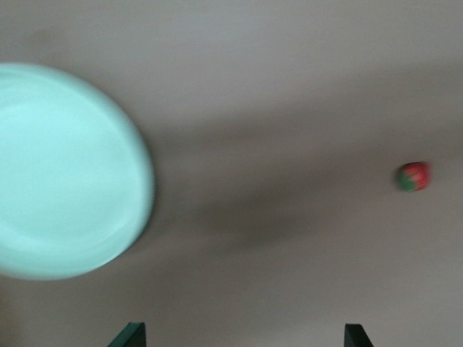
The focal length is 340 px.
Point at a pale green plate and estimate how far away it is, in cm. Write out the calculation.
Pixel: (71, 174)
Edge pixels: (70, 76), (70, 276)
Size in the image = 276 - 76 = 200 px
Actual size ≈ 19.8 cm
Distance = focal length * actual size / size in the image = 340 * 19.8 / 200 = 33.7 cm
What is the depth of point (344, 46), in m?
0.318
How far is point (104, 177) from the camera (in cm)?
33.0
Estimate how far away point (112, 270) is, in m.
0.372
